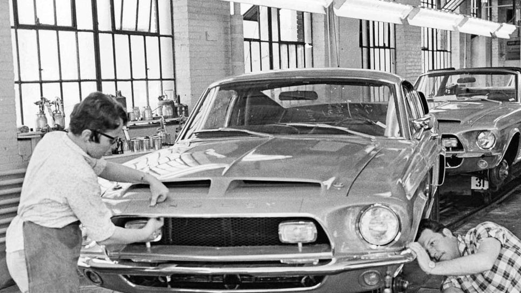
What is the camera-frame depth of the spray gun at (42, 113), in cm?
818.0
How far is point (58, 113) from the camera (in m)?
8.40
